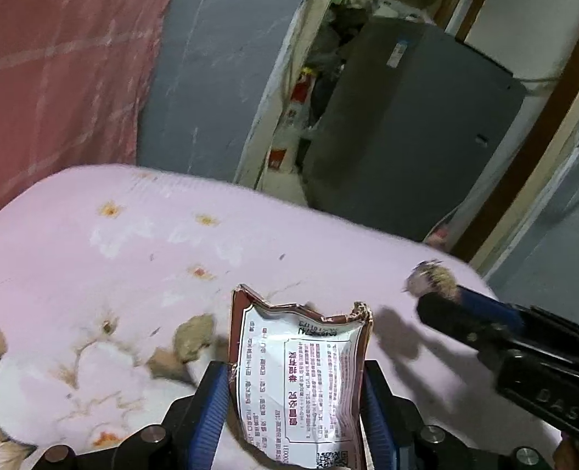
Distance of the point at x=391, y=98 from the lens, in cm?
93.5 cm
How much more remote from the camera is the point at x=336, y=280 than the point at x=45, y=309, in cm?
11.1 cm
Next, the distance between the point at x=358, y=221 and the point at x=45, y=309. Measure in cm.
115.2 cm
Give me the depth of the point at x=385, y=333. Measure in cm.
21.1 cm
